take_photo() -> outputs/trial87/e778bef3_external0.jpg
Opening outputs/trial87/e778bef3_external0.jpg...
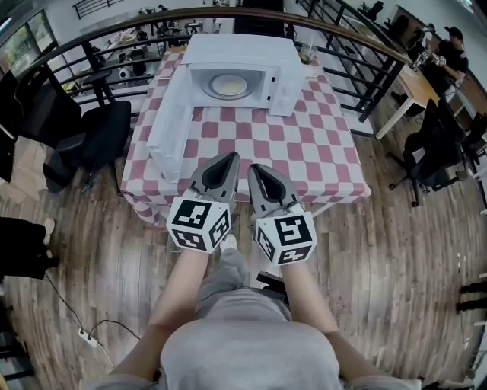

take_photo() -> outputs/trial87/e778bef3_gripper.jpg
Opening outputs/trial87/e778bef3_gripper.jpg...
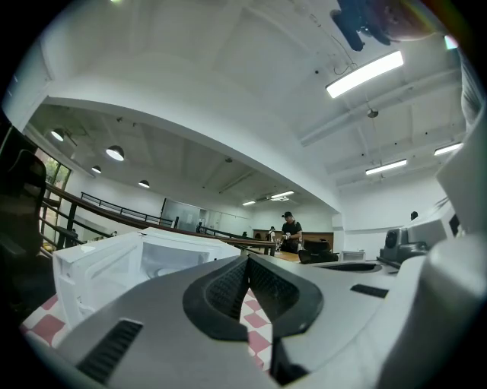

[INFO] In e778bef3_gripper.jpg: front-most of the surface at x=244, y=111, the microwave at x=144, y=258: The microwave at x=144, y=258.
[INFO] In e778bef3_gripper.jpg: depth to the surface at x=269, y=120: 2.2 m.
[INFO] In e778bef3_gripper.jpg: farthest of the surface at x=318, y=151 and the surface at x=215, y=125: The surface at x=318, y=151.
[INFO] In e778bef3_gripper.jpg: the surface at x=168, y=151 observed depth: 3.7 m.
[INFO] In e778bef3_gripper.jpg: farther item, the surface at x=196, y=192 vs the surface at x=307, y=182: The surface at x=196, y=192.
